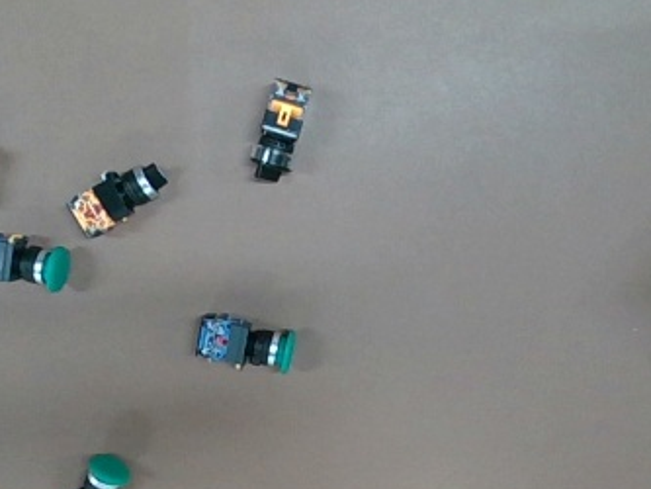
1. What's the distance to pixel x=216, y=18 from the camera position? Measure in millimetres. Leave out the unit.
614
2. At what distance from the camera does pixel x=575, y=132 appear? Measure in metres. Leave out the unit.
0.627
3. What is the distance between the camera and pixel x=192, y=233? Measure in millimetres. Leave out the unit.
631
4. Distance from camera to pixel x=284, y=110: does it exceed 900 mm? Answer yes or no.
No
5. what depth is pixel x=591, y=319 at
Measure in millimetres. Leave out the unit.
643
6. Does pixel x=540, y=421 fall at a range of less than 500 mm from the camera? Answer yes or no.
No
